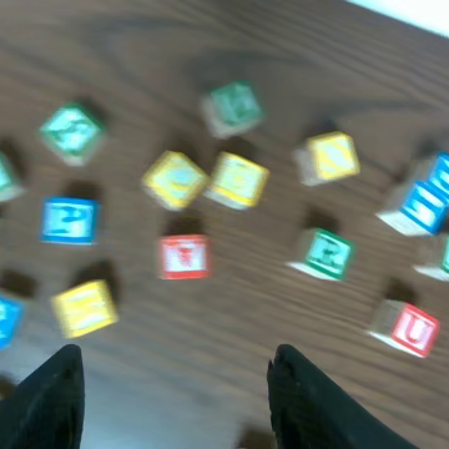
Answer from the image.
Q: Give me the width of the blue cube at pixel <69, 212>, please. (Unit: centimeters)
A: Around 3.4cm, I'd say.
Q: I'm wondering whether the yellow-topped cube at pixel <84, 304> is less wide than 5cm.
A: Yes
